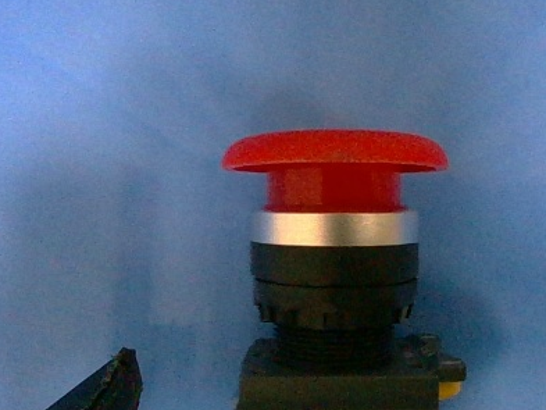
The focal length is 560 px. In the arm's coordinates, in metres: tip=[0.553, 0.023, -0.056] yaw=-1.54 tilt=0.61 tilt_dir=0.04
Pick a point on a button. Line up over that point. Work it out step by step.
Button: pixel (334, 306)
Spot straight below the gripper: (353, 361)
Offset right in the picture ≈ -0.005 m
Offset up in the picture ≈ 0.010 m
Picture right, in the arm's axes = (cos(yaw), sin(yaw)) = (cos(-1.54), sin(-1.54)) = (0.031, -1.000)
Picture up, in the arm's axes = (-sin(yaw), cos(yaw)) = (1.000, 0.031)
Move = offset right × picture right + offset up × picture up = -0.005 × (0.031, -1.000) + 0.010 × (1.000, 0.031) = (0.010, 0.005) m
New position = tip + move = (0.553, 0.023) + (0.010, 0.005) = (0.563, 0.028) m
Length of the move = √(0.010² + 0.005²) = 0.011 m
Already lined up (within 0.02 m)? 0.011 < 0.02, so yes
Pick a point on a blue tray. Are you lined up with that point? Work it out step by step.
Blue tray: pixel (28, 113)
Spot straight below the gripper: (353, 361)
Offset right in the picture ≈ -0.070 m
Offset up in the picture ≈ 0.050 m
Picture right, in the arm's axes = (cos(yaw), sin(yaw)) = (cos(-1.54), sin(-1.54)) = (0.031, -1.000)
Picture up, in the arm's axes = (-sin(yaw), cos(yaw)) = (1.000, 0.031)
Move = offset right × picture right + offset up × picture up = -0.070 × (0.031, -1.000) + 0.050 × (1.000, 0.031) = (0.048, 0.072) m
New position = tip + move = (0.553, 0.023) + (0.048, 0.072) = (0.601, 0.095) m
Length of the move = √(0.048² + 0.072²) = 0.087 m
Lined up (within 0.02 m)? 0.087 ≥ 0.02, so no
